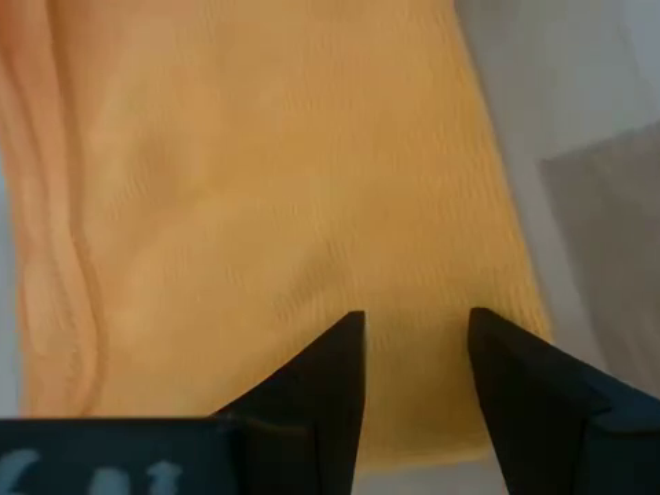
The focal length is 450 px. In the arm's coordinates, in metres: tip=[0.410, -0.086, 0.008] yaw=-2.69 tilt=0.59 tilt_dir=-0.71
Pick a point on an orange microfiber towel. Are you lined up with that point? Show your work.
Orange microfiber towel: at (255, 173)
Where the gripper would land: (423, 330)
Gap right in the picture ≈ -0.052 m
Gap up in the picture ≈ 0.049 m
Picture right, in the arm's axes = (cos(yaw), sin(yaw)) = (cos(-2.69), sin(-2.69)) = (-0.900, -0.436)
Picture up, in the arm's axes = (-sin(yaw), cos(yaw)) = (0.436, -0.900)
Move = gap right * picture right + gap up * picture up = -0.052 * (-0.900, -0.436) + 0.049 * (0.436, -0.900) = (0.068, -0.021) m
New position = tip + move = (0.410, -0.086) + (0.068, -0.021) = (0.478, -0.107) m
Distance to move = sqrt(0.068^2 + (-0.021)^2) = 0.071 m
Lined up (within 0.02 m)? 0.071 >= 0.02, so no
